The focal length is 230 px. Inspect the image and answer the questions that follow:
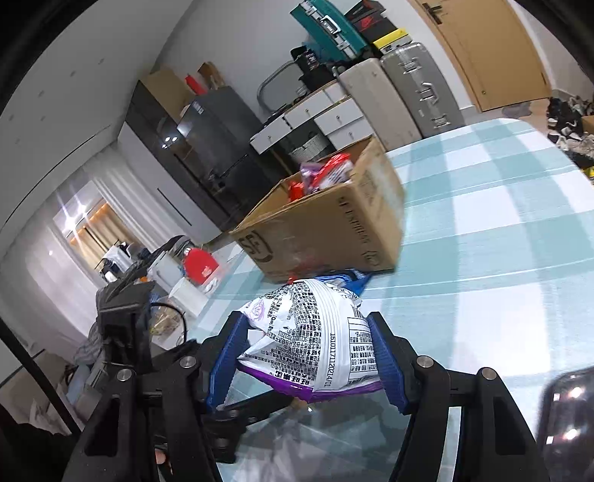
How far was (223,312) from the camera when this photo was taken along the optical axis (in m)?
0.422

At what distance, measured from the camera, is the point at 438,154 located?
36.9 centimetres

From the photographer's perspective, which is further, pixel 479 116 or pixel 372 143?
pixel 479 116

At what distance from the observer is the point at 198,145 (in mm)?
2552

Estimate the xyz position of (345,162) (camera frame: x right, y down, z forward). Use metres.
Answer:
(0.063, -0.106, 0.296)

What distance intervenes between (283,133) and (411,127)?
1190 millimetres

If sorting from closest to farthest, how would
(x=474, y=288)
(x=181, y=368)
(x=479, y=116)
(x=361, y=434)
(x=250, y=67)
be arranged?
(x=181, y=368) → (x=361, y=434) → (x=474, y=288) → (x=479, y=116) → (x=250, y=67)

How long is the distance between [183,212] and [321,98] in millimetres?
2903

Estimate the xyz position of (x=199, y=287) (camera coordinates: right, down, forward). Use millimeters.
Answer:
(-464, 212, 1018)

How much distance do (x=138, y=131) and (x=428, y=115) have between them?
12.500ft

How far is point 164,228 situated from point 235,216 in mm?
1470

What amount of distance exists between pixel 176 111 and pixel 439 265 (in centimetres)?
332.7

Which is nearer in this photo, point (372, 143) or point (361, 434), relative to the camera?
point (361, 434)

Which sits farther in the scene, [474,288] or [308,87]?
[308,87]

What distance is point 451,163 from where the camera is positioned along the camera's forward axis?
31.9 centimetres

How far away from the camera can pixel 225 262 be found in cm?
104.7

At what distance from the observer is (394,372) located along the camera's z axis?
67 mm

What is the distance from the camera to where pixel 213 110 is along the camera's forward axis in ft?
7.115

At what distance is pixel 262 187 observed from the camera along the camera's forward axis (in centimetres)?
263.1

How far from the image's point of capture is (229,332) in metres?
0.089

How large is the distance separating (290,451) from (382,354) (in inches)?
5.89

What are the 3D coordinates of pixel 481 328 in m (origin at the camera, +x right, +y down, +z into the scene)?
(0.140, 0.064, 0.126)

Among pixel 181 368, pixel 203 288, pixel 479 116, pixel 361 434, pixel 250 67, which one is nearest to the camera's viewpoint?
pixel 181 368
